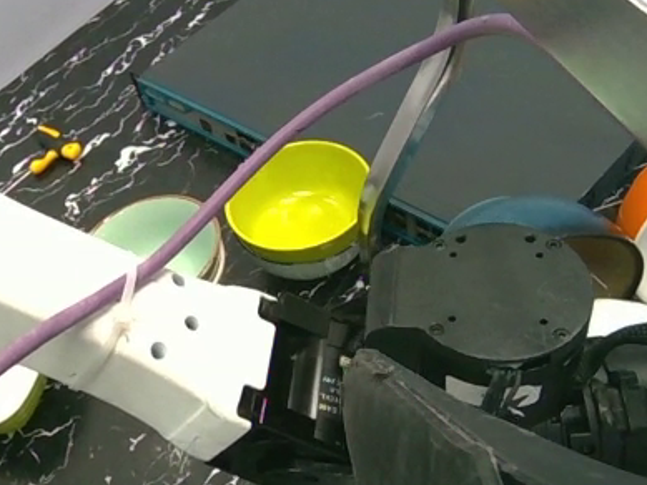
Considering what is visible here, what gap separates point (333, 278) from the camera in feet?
1.968

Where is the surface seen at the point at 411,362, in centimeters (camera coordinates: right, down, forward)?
(2.8, 4.1, 25.4)

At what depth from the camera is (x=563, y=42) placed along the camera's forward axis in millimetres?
225

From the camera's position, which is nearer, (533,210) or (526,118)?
(533,210)

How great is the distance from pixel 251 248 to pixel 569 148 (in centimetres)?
25.8

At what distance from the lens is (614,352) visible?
0.301 meters

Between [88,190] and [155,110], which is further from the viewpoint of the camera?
[155,110]

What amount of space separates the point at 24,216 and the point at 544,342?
0.189 m

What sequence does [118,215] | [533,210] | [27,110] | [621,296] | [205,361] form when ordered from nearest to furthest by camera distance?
[205,361], [533,210], [621,296], [118,215], [27,110]

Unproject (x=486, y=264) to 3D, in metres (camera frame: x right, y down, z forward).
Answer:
(0.052, 0.008, 0.254)

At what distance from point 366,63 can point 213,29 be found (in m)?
0.189

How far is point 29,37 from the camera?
34.57 inches

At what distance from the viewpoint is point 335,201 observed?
599 mm

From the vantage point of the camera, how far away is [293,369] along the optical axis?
0.305 meters

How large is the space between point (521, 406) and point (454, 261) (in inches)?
2.07

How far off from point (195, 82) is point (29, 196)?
21.1cm

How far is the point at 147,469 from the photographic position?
1.653 ft

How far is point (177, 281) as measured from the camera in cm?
29.8

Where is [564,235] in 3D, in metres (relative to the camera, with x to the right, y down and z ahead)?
(0.122, -0.003, 0.409)

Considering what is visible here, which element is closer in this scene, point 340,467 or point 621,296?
point 340,467

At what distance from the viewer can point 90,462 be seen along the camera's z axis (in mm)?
511

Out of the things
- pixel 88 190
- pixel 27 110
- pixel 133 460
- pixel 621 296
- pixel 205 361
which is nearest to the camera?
pixel 205 361

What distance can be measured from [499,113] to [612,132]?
0.084m
